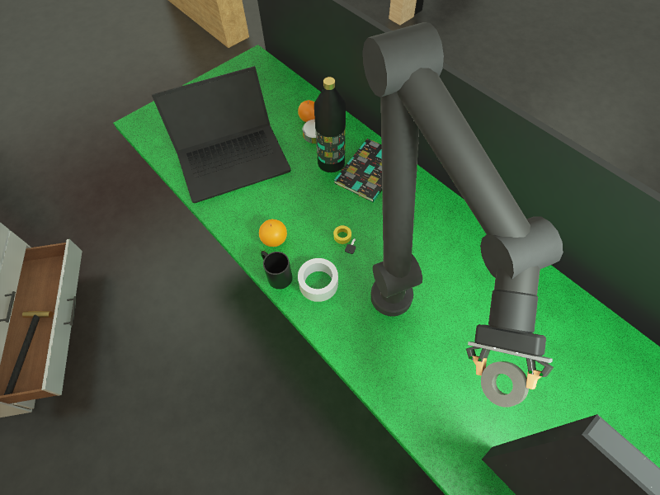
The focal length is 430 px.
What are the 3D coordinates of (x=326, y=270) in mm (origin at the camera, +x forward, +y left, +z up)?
(1155, 10, -62)

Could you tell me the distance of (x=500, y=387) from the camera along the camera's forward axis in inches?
39.75

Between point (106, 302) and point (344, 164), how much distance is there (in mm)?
1311

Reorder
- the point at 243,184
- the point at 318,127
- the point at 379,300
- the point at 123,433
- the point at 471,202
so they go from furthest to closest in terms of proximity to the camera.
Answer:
the point at 123,433, the point at 243,184, the point at 318,127, the point at 379,300, the point at 471,202

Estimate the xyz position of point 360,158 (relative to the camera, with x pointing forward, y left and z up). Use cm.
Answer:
(135.7, -9.9, 28.3)

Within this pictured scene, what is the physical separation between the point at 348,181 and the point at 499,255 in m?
0.709

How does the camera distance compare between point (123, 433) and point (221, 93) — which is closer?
point (221, 93)

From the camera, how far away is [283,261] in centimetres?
114.5

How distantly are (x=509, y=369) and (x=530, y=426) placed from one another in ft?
1.348

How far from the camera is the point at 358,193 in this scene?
4.259 ft

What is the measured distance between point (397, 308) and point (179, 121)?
2.884 ft

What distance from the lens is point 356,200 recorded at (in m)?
1.292

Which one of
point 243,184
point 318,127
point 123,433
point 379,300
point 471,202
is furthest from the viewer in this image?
point 123,433

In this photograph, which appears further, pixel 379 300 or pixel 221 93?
pixel 221 93

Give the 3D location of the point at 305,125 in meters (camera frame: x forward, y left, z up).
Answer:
(1.406, 0.080, 0.402)

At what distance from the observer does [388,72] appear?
59.2 centimetres

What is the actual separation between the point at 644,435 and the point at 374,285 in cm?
68.7

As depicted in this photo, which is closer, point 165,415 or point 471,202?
point 471,202

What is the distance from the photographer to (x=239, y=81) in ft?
4.335

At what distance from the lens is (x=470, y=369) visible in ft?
3.387

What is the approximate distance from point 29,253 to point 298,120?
1.351 m

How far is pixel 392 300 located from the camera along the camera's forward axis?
3.509 feet

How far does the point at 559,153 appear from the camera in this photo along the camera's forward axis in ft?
3.230
